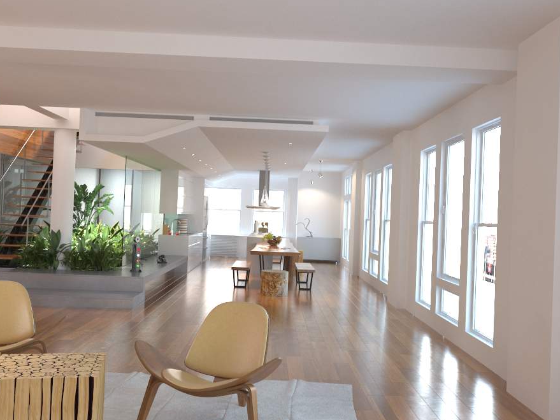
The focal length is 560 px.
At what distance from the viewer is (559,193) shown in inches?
151

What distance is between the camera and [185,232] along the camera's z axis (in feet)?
47.1

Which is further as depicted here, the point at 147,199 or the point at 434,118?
the point at 147,199

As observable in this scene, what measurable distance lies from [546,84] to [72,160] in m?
7.19

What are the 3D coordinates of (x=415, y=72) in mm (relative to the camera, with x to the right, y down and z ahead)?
(1179, -1190, 4889)

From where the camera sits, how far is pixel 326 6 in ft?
12.8

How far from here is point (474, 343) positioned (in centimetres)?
561

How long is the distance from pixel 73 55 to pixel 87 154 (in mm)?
8778

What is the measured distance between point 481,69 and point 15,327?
4.28m

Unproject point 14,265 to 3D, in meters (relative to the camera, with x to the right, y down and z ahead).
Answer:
(-4.34, 0.91, 9.32)

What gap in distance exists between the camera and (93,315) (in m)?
7.15

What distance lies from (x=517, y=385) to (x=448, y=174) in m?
3.14

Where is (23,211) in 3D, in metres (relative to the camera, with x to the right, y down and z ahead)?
(-4.62, 0.02, 10.27)

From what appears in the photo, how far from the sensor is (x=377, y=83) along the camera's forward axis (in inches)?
222

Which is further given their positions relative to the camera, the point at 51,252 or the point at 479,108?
the point at 51,252

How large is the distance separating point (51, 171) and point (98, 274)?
9.24ft

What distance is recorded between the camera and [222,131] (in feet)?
26.9

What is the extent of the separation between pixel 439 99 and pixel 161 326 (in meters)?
4.09

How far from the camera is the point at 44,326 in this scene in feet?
20.9

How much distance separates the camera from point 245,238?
697 inches

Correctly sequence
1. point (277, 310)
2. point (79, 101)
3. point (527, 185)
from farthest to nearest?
1. point (277, 310)
2. point (79, 101)
3. point (527, 185)

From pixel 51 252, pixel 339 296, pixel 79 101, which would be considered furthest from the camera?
pixel 339 296

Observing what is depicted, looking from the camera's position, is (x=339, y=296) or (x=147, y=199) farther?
(x=147, y=199)
